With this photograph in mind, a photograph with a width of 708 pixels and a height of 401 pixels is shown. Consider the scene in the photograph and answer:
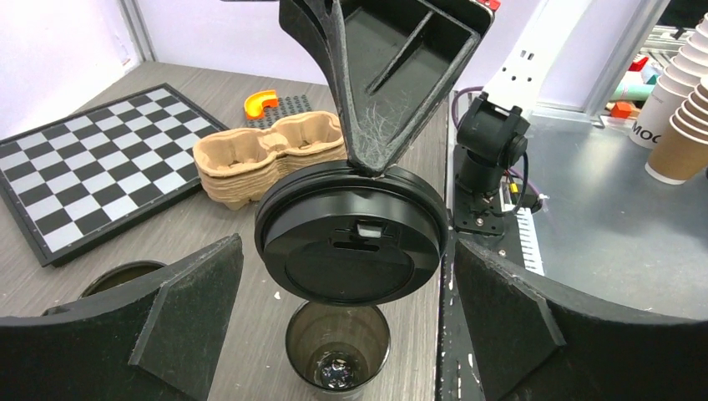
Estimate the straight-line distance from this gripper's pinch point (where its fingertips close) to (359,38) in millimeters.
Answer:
91

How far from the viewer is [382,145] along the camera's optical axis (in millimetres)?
137

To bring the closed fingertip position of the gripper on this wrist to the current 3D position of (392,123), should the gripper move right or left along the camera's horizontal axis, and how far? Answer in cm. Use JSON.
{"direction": "right", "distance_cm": 1.8}

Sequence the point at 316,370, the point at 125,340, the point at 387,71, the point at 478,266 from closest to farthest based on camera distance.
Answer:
the point at 125,340 < the point at 478,266 < the point at 387,71 < the point at 316,370

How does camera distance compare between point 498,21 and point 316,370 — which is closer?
point 316,370

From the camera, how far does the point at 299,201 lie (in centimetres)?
13.4

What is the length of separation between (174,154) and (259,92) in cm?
21.2

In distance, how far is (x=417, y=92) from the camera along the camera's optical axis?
0.499ft

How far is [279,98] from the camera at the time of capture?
72.3cm

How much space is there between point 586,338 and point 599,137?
78.0 centimetres

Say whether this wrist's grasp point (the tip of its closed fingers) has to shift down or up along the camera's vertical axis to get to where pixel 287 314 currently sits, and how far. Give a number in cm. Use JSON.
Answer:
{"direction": "down", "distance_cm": 11.1}

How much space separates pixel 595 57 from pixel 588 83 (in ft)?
0.184

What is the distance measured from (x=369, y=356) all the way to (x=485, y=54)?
24.89 inches

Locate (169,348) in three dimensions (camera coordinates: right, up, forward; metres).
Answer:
(-0.047, -0.037, 0.091)

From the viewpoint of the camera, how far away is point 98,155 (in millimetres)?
566

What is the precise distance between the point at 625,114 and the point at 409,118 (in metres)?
0.822

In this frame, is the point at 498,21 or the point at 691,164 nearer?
the point at 691,164

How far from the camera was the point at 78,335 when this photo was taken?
61mm

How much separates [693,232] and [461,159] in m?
0.351

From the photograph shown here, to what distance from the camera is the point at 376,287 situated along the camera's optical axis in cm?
17.3

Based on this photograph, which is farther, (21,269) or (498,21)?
(498,21)

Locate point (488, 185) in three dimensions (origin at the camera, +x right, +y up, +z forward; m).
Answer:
(0.199, 0.025, 0.535)

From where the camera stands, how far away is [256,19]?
2.467ft

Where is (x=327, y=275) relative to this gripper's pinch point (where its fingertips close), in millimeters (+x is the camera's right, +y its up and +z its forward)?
(-9, -15, 13)

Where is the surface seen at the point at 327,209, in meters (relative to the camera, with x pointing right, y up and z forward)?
(-0.009, -0.002, 0.128)

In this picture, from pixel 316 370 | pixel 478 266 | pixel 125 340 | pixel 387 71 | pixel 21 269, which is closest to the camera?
pixel 125 340

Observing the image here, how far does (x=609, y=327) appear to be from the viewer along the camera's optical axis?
0.061m
